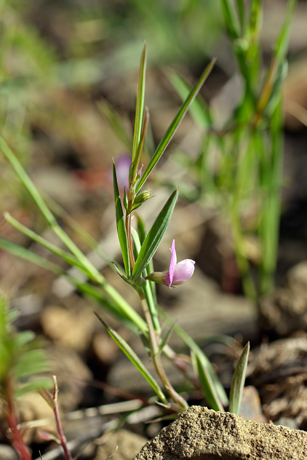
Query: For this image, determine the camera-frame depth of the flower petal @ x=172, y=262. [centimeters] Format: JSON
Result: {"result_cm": 10.5}
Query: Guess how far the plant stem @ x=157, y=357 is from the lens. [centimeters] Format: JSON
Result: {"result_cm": 12.2}
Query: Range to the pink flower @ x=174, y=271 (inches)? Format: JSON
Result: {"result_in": 4.3}
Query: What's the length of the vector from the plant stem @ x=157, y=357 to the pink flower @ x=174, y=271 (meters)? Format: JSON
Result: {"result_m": 0.024}
